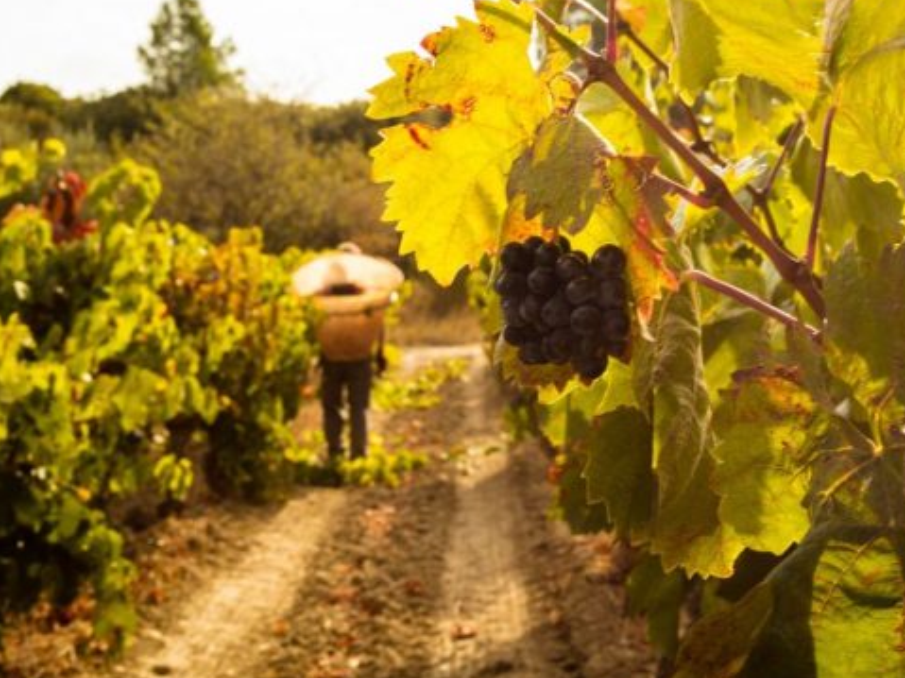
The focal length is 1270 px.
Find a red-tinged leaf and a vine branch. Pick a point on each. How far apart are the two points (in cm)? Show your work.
Red-tinged leaf: pixel (460, 136), depth ≈ 69.7 cm
Vine branch: pixel (556, 29), depth ≈ 66.8 cm
Gap in the image plane ≈ 7.5 cm
Depth gap = 69.7 - 66.8 = 2.9 cm
Straight-line distance = √(gap in the image plane² + depth gap²) = √(7.5² + 2.9²) = 8.0 cm
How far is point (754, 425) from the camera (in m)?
0.661
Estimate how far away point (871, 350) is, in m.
0.628
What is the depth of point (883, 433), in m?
0.629
